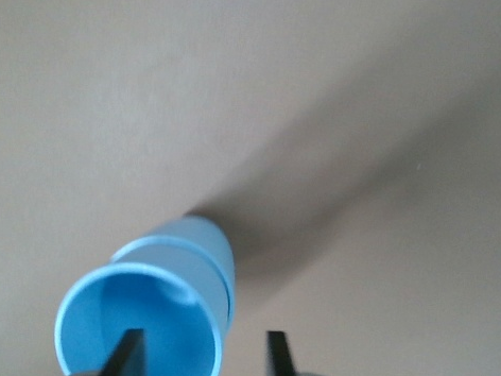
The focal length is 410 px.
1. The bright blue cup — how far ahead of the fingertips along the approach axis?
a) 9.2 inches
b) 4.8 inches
b) 4.8 inches
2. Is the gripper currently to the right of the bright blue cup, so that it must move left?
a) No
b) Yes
b) Yes
